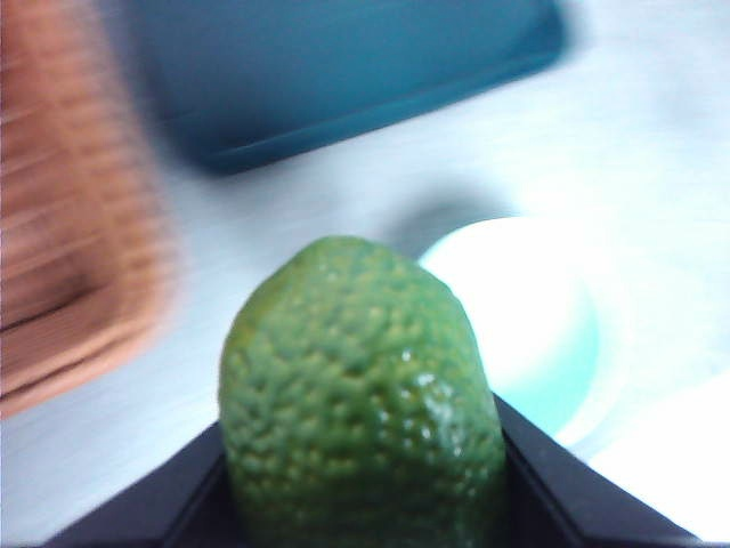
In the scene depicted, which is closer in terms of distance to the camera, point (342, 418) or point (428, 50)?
point (342, 418)

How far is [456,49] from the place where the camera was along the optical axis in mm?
326

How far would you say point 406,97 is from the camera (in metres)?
0.314

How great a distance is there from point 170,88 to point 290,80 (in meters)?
0.064

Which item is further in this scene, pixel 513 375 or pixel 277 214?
pixel 513 375

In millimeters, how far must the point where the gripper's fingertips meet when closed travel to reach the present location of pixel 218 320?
173

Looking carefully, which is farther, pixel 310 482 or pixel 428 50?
pixel 428 50

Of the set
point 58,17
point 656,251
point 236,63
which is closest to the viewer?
point 58,17

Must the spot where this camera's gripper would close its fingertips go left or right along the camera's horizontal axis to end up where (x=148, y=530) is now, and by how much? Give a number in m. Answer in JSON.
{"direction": "left", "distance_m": 0.031}

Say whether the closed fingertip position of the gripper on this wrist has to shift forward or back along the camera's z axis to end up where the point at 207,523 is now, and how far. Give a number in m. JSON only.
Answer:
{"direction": "back", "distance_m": 0.042}

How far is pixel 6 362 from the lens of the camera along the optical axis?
0.207 meters

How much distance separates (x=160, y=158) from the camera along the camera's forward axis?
0.892ft

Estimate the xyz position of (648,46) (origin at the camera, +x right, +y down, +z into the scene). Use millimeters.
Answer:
(197, -163, 372)

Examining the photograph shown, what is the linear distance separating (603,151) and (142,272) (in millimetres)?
300

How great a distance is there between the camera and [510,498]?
0.090 meters

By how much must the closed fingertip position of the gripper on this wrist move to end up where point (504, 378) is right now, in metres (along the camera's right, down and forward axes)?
(0.079, 0.034, 0.194)

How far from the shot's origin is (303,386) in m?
0.073

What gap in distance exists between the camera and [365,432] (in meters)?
0.071

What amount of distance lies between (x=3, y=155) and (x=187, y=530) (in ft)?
0.820

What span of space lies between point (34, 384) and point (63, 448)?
0.243 feet

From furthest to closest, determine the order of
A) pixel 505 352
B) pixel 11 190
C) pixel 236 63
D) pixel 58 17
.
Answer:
1. pixel 505 352
2. pixel 236 63
3. pixel 11 190
4. pixel 58 17

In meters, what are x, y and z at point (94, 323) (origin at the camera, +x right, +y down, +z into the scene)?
(-0.115, 0.020, 0.215)

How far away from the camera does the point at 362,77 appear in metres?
0.307

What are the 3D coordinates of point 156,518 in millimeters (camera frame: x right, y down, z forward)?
(-30, 34, 72)

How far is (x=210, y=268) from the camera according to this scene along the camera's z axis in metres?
0.275

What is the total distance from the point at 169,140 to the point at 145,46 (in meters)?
0.051
